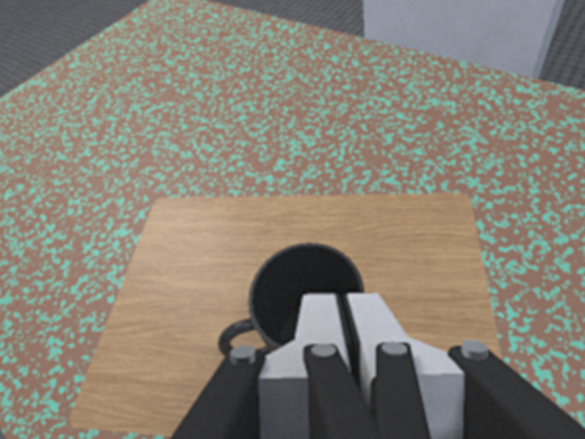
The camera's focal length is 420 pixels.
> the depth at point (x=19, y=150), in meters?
0.646
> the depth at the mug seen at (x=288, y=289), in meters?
0.384
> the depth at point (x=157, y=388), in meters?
0.407
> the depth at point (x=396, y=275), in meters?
0.426
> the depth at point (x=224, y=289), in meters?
0.451
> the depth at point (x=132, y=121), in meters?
0.642
